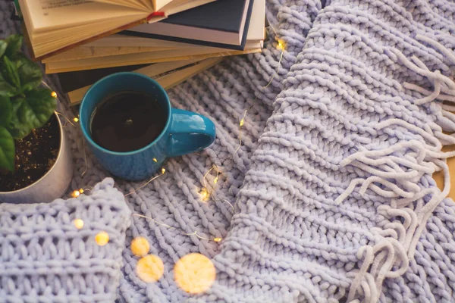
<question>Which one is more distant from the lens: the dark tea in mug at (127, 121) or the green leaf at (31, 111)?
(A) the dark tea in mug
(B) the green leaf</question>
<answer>A</answer>
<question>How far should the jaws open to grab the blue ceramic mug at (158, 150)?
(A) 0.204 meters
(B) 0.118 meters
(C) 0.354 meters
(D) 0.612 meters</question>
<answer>B</answer>
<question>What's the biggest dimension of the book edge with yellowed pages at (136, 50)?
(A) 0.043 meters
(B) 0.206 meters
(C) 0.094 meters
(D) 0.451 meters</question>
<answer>B</answer>
